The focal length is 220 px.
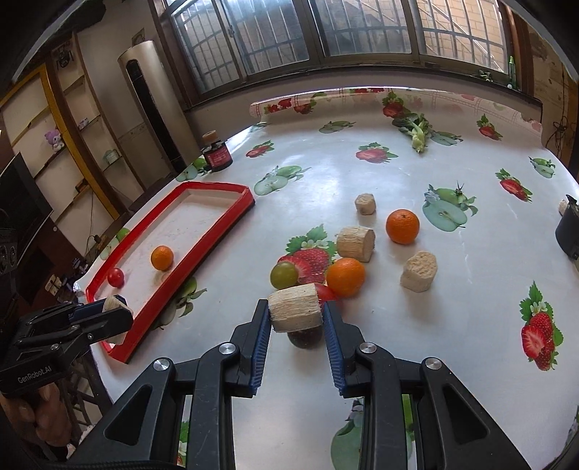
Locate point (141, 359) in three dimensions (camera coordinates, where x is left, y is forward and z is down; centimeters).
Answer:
(17.9, 19.0, 12.8)

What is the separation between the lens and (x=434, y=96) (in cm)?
37.9

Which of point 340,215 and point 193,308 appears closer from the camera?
point 193,308

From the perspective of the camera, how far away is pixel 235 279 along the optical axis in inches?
9.36

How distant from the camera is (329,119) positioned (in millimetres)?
533

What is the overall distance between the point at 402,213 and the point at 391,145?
24.3 cm

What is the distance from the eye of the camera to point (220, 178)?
1.433ft

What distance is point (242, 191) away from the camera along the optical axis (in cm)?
32.1

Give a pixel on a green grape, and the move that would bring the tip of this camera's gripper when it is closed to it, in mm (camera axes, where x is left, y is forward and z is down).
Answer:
(284,274), offset (11, 73, -13)

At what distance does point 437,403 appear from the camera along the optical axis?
4.6 cm

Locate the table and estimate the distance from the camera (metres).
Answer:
(362, 180), 0.305 metres

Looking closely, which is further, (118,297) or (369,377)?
(118,297)

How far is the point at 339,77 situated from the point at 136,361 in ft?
4.864

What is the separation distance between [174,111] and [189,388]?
2.167 meters

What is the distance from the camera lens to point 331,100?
1.646ft

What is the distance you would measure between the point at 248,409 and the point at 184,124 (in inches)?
85.87

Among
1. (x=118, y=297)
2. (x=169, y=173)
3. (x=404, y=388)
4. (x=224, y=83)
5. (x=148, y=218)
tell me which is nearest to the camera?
(x=404, y=388)

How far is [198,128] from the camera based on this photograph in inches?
71.70

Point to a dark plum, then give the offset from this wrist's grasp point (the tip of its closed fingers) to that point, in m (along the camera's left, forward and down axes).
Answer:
(306, 336), offset (-0.007, 0.028, 0.029)

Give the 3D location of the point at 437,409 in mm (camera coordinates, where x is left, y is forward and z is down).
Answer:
(-43, 44, 49)
